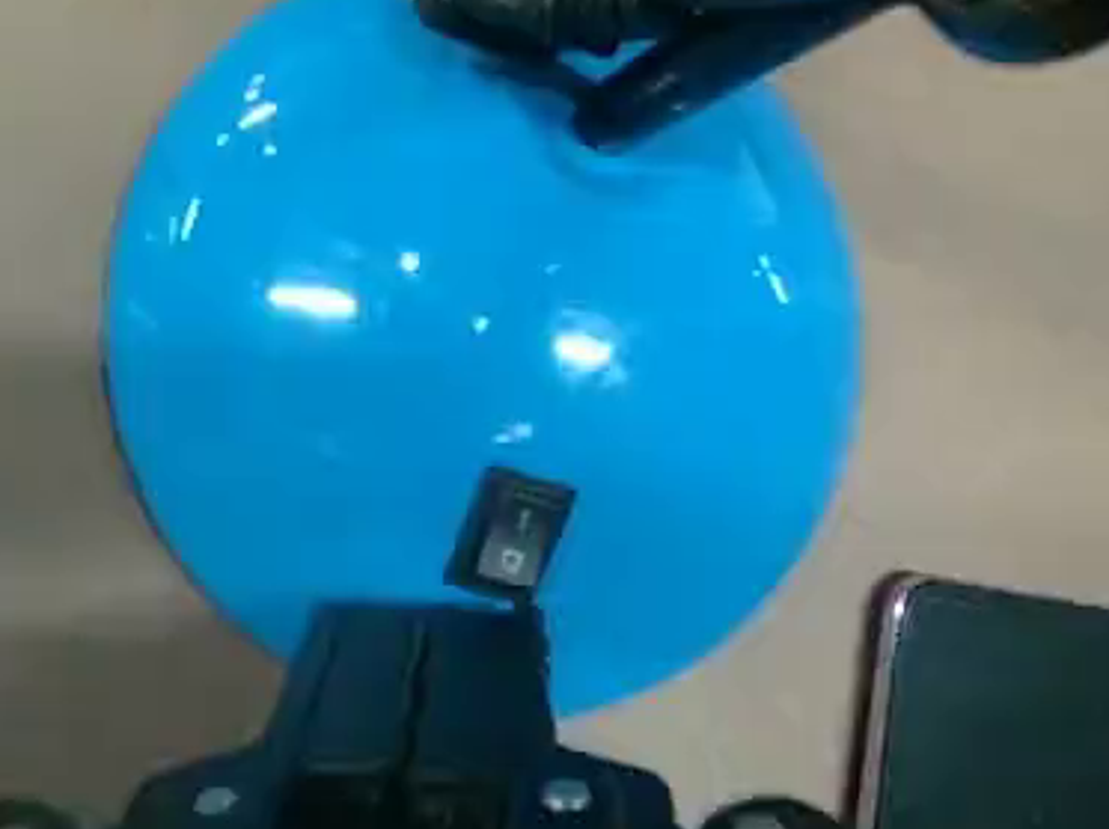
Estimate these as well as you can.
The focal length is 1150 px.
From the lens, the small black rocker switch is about 0.17 m away.
